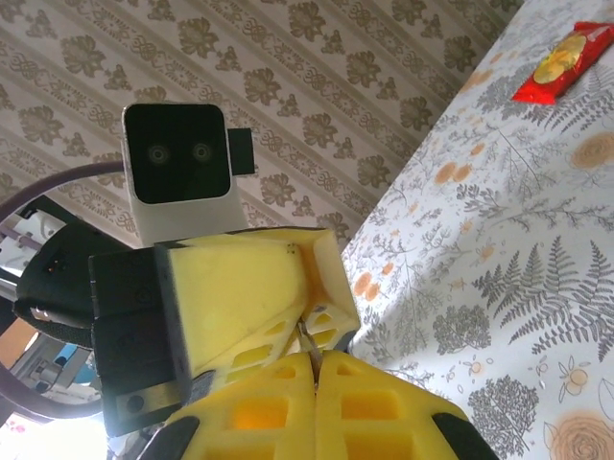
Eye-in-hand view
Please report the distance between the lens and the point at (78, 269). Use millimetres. Around 200 mm
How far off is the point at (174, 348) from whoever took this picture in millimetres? Around 122 mm
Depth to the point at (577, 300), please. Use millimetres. Around 273 mm
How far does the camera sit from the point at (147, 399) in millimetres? Around 139 mm
